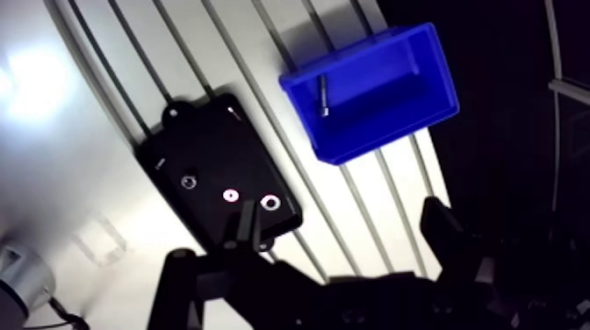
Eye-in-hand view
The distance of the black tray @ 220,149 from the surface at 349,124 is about 162 millimeters.
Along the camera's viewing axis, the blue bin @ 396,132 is 341 millimeters out.
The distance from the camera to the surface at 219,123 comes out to 399 millimeters.
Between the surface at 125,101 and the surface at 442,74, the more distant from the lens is the surface at 125,101.
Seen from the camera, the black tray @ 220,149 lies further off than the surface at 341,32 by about 54 millimeters.
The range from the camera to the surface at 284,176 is 438 millimeters.
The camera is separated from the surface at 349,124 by 403 millimeters.
